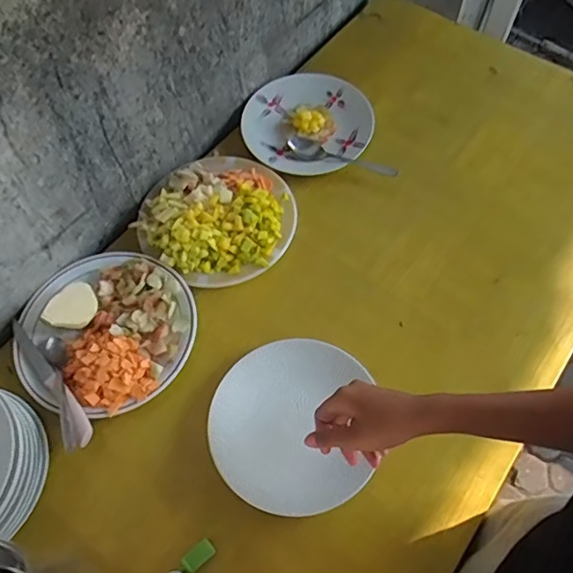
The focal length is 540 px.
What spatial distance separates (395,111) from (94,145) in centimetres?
47.1

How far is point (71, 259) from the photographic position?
75.8cm

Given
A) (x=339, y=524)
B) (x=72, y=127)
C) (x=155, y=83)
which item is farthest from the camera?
(x=155, y=83)

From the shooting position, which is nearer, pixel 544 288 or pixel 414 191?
pixel 544 288

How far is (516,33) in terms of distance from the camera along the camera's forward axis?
6.490 feet

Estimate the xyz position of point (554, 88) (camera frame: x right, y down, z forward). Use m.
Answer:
(0.460, -0.339, 0.915)

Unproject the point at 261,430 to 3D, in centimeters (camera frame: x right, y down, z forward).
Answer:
(-2.8, 16.6, 61.5)

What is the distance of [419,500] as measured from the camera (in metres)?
0.594

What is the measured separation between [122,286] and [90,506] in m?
0.271

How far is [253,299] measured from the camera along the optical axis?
2.398ft

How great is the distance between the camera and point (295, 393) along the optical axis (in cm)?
64.3

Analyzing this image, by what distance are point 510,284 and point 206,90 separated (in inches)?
20.48

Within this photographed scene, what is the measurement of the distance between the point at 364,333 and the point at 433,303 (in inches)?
3.98

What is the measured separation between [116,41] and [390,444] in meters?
0.530

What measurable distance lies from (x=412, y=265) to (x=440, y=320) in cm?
9.0

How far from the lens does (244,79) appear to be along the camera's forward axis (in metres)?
0.879

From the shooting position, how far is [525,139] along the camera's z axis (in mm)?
844

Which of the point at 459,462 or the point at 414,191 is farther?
the point at 414,191

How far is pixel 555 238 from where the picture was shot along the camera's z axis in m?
0.757

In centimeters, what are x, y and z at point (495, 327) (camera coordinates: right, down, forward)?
(27.6, 5.5, 69.6)

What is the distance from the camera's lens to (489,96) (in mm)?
923

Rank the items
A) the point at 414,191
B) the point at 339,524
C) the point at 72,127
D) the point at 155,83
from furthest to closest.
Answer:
the point at 414,191
the point at 155,83
the point at 72,127
the point at 339,524

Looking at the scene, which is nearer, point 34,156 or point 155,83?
point 34,156
